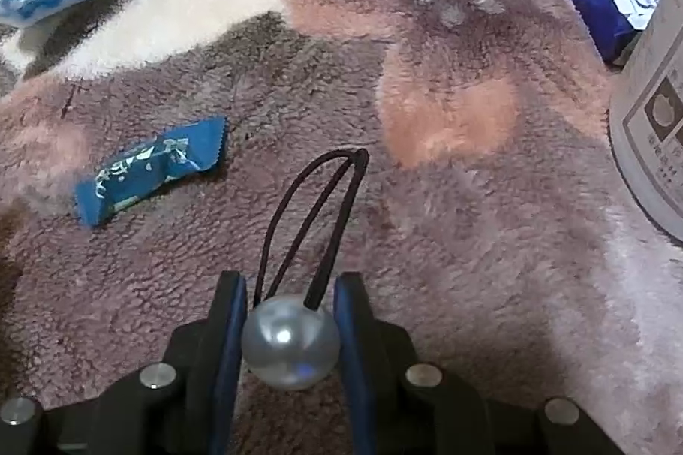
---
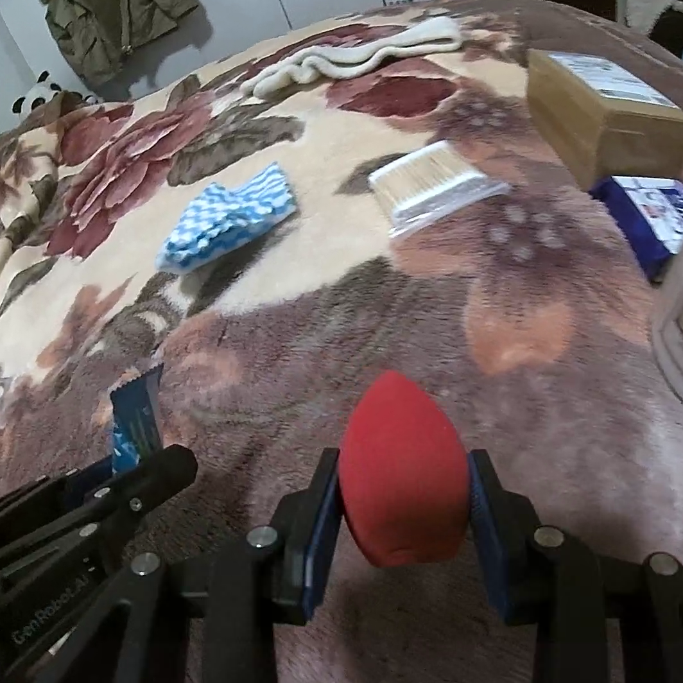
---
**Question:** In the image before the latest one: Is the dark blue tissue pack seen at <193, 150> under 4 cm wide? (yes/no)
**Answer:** Yes

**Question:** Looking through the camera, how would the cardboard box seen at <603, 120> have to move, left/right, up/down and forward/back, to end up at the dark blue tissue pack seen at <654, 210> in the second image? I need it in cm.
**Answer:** 3.1 cm right, then 6.3 cm down, then 0.6 cm forward

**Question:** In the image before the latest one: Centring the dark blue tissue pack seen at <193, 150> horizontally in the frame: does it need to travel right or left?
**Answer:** Right

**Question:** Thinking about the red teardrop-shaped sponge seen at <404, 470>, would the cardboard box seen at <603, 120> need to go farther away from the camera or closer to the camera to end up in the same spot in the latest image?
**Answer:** Closer

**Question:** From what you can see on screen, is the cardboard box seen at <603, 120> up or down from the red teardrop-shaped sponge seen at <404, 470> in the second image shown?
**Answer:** Up

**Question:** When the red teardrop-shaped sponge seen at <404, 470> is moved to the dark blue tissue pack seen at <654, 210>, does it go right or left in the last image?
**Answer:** Right

